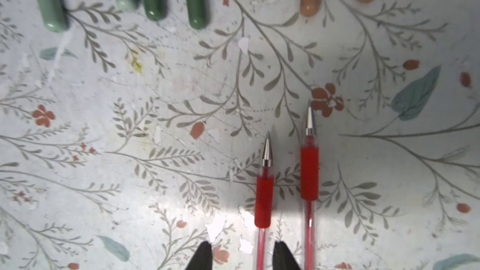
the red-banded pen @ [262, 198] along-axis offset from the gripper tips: 0.03 m
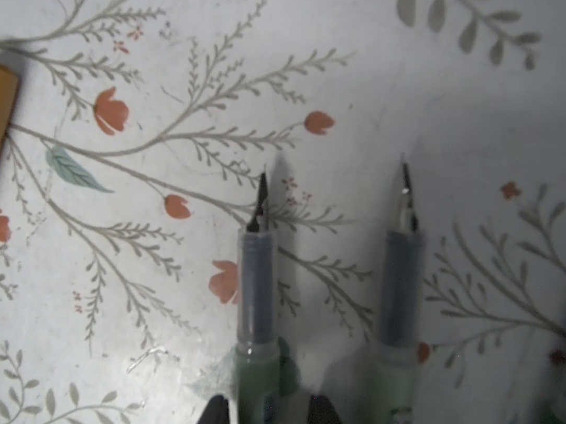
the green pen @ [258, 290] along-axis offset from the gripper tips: 0.01 m
